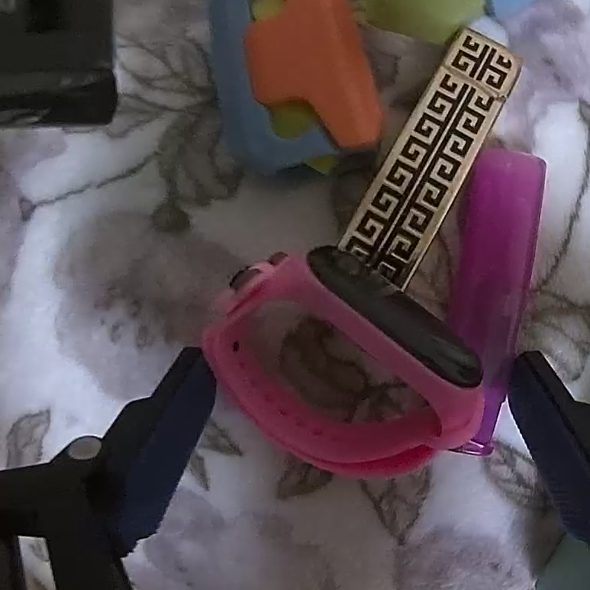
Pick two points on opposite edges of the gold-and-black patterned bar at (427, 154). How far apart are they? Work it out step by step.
Actual span ≈ 2.0 cm
Edges: (397, 137), (467, 176)
Span in pixels = √((467 - 397)² + (176 - 137)²) = 80 px
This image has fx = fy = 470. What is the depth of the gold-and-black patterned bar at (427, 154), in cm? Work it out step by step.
Distance = focal length · actual span / span in pixels = 470 · 2.0 / 80 = 11.8 cm
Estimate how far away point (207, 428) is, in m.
0.122
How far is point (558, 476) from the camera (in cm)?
7.8
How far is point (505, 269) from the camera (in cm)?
11.7
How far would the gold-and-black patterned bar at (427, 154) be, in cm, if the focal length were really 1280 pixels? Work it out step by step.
Distance = focal length · actual span / span in pixels = 1280 · 2.0 / 80 = 32.0 cm
